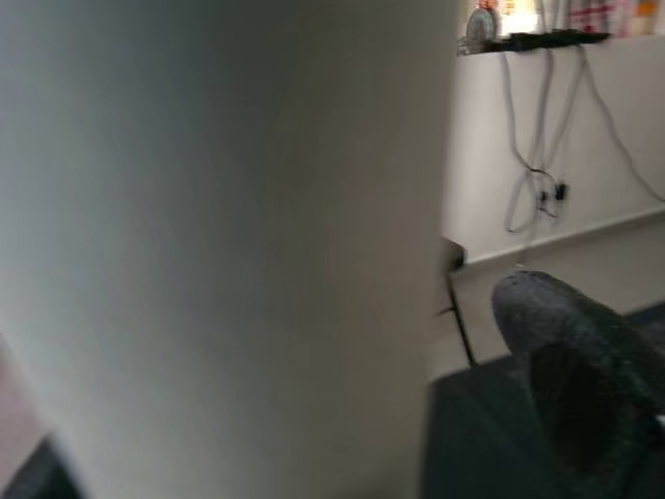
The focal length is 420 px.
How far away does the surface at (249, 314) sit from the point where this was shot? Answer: 7 cm
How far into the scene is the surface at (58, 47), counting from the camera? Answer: 6 cm
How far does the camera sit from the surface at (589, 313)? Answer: 7 cm
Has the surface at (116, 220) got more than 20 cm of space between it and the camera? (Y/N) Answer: N
